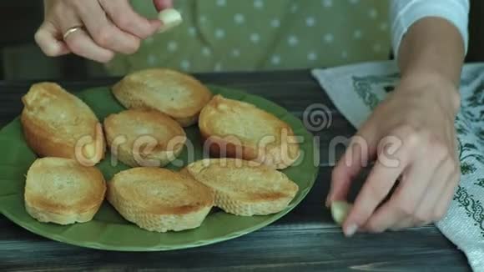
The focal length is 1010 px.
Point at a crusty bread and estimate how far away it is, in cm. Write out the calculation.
Position in the image: (244, 185)
Edges: (184, 168), (292, 198)
Apparent size = √((292 − 184)² + (198 − 168)²) = 112 px
Physical size ≈ 9.0 cm
Depth = focal length × physical size / apparent size = 1010 × 9.0 / 112 = 81.2 cm
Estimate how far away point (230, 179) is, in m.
0.82
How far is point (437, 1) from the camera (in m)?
0.94
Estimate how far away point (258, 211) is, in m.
0.79
